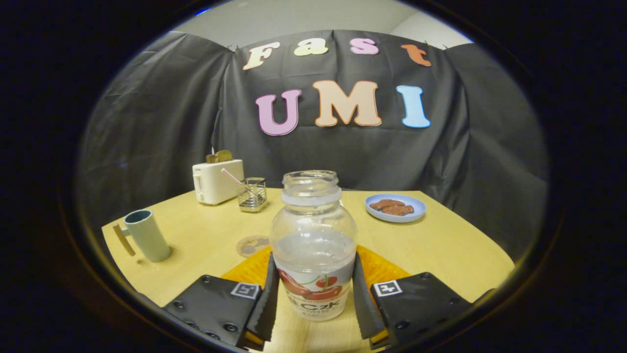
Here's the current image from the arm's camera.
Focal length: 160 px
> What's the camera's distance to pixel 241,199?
48.0 centimetres.
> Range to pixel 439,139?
66.2 centimetres.
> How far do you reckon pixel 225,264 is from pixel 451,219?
60.1 centimetres.
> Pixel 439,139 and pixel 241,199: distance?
98.9 centimetres.
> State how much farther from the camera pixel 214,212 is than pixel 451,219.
11.2 centimetres.
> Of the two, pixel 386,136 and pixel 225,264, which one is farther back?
Pixel 386,136.
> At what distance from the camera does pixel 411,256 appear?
24.4 centimetres.
